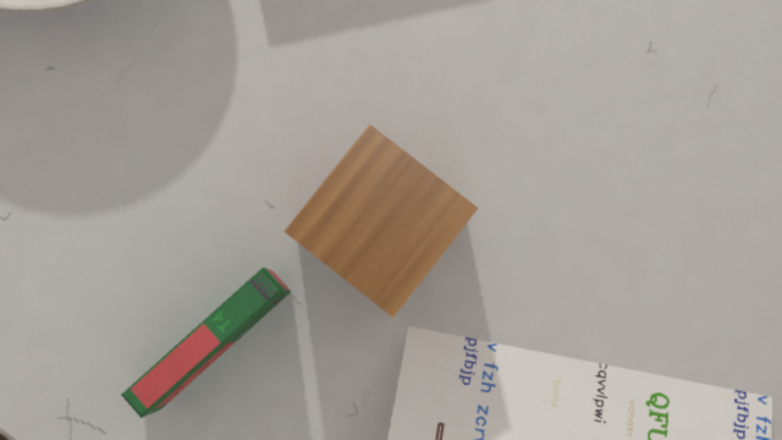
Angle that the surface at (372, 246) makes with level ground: 0°
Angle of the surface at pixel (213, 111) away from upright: 90°
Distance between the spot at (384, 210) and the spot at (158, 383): 3.3 inches
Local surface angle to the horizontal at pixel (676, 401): 18°
